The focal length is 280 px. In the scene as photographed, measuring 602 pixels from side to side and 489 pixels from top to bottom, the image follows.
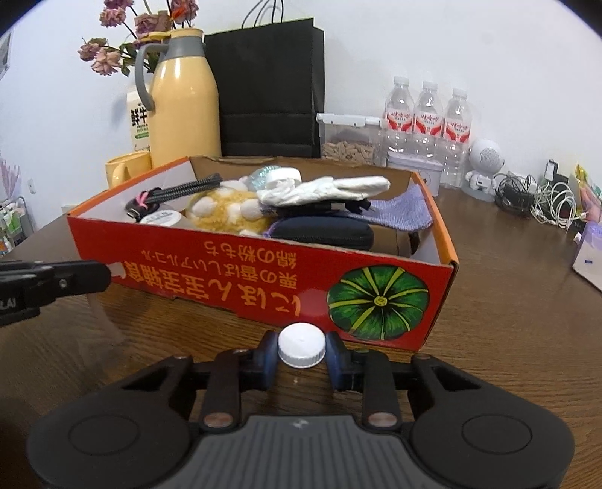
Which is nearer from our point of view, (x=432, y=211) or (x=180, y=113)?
(x=432, y=211)

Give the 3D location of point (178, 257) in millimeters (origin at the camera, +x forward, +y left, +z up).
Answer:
(179, 85, 10)

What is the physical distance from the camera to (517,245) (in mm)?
325

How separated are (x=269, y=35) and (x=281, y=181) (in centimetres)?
42.9

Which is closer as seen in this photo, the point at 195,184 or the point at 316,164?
the point at 195,184

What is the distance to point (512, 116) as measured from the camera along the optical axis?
42.5cm

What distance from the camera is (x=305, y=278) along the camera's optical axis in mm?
160

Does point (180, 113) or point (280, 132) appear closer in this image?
point (180, 113)

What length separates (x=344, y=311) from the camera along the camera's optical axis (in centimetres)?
16.8

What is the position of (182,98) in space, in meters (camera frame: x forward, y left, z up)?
(0.375, 0.201, 0.292)

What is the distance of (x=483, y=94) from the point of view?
42.5 centimetres

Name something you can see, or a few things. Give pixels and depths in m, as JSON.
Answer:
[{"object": "fuzzy plush toy", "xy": [226, 211], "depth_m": 0.261}, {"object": "table", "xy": [489, 301], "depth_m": 0.220}, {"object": "red box", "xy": [233, 278], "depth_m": 0.176}, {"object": "white cap", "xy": [302, 344], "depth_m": 0.134}]

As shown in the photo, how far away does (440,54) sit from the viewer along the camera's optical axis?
0.407 metres

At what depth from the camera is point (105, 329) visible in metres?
0.180

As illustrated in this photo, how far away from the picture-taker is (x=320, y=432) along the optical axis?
53 millimetres

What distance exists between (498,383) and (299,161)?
32.6 centimetres

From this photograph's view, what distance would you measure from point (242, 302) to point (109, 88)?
3.142 ft

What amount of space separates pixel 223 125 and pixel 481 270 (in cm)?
54.1
